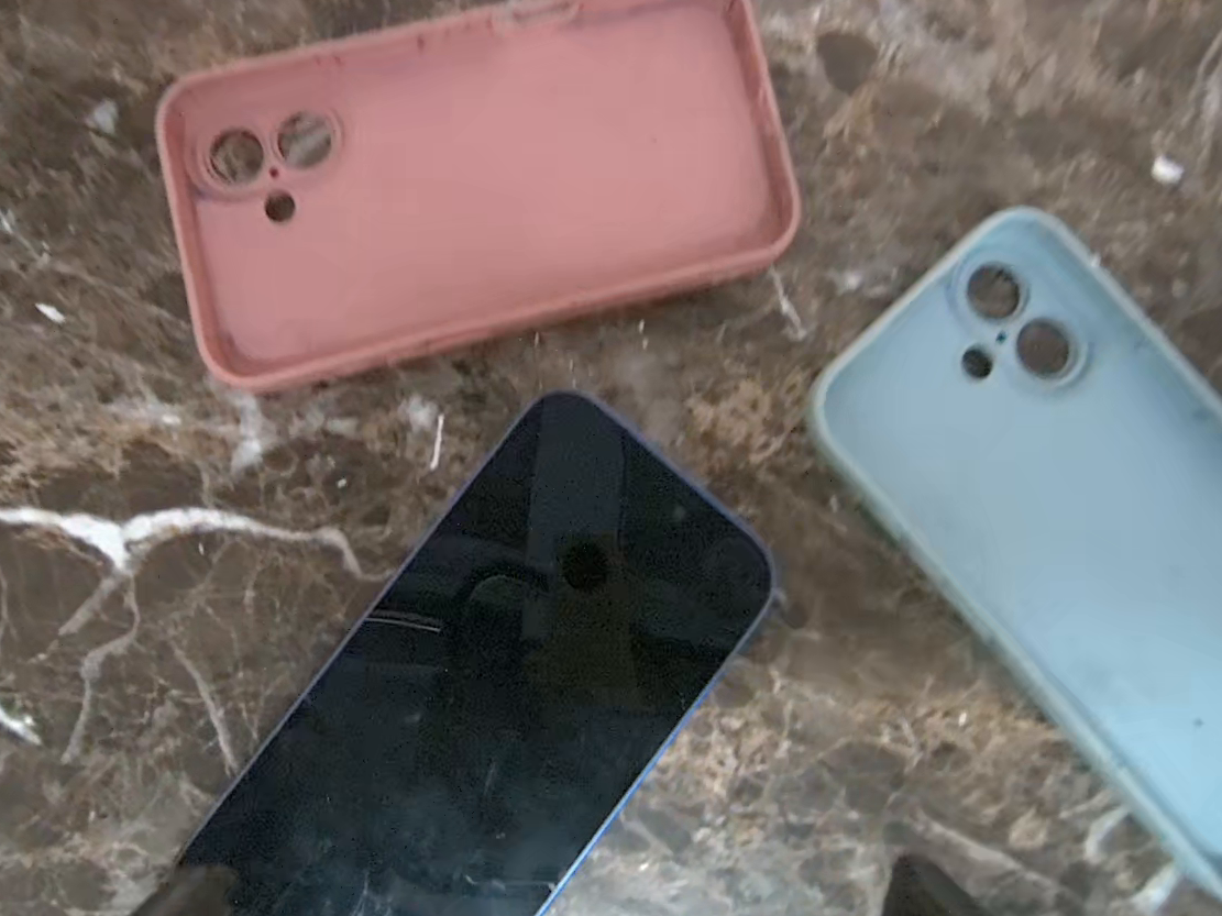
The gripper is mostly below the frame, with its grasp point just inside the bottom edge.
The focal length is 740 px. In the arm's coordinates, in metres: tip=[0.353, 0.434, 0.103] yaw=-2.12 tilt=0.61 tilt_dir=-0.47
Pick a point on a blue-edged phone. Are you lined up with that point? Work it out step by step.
Blue-edged phone: pixel (429, 795)
Going straight down, the gripper lands at: (569, 759)
Error right in the image ≈ -0.033 m
Error up in the image ≈ -0.007 m
Image right, in the arm's axes = (cos(yaw), sin(yaw)) = (cos(-2.12), sin(-2.12)) = (-0.522, -0.853)
Image up, in the arm's axes = (-sin(yaw), cos(yaw)) = (0.853, -0.522)
Move = error right * image right + error up * image up = -0.033 * (-0.522, -0.853) + (-0.007) * (0.853, -0.522) = (0.011, 0.032) m
Goal = tip + move = (0.353, 0.434) + (0.011, 0.032) = (0.364, 0.466) m
Distance to move = sqrt(0.011^2 + 0.032^2) = 0.034 m
Lined up (within 0.02 m)? 0.034 >= 0.02, so no
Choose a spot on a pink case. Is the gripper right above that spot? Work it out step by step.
Pink case: pixel (553, 172)
Going straight down, the gripper lands at: (569, 759)
Error right in the image ≈ -0.002 m
Error up in the image ≈ 0.136 m
Image right, in the arm's axes = (cos(yaw), sin(yaw)) = (cos(-2.12), sin(-2.12)) = (-0.522, -0.853)
Image up, in the arm's axes = (-sin(yaw), cos(yaw)) = (0.853, -0.522)
Move = error right * image right + error up * image up = -0.002 * (-0.522, -0.853) + 0.136 * (0.853, -0.522) = (0.117, -0.069) m
Goal = tip + move = (0.353, 0.434) + (0.117, -0.069) = (0.470, 0.365) m
Distance to move = sqrt(0.117^2 + (-0.069)^2) = 0.136 m
Lined up (within 0.02 m)? 0.136 >= 0.02, so no
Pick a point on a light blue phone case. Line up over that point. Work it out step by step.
Light blue phone case: pixel (1191, 620)
Going straight down, the gripper lands at: (569, 759)
Error right in the image ≈ 0.149 m
Error up in the image ≈ 0.029 m
Image right, in the arm's axes = (cos(yaw), sin(yaw)) = (cos(-2.12), sin(-2.12)) = (-0.522, -0.853)
Image up, in the arm's axes = (-sin(yaw), cos(yaw)) = (0.853, -0.522)
Move = error right * image right + error up * image up = 0.149 * (-0.522, -0.853) + 0.029 * (0.853, -0.522) = (-0.053, -0.142) m
Goal = tip + move = (0.353, 0.434) + (-0.053, -0.142) = (0.300, 0.292) m
Distance to move = sqrt((-0.053)^2 + (-0.142)^2) = 0.152 m
Lined up before the move (within 0.02 m)? 0.152 >= 0.02, so no
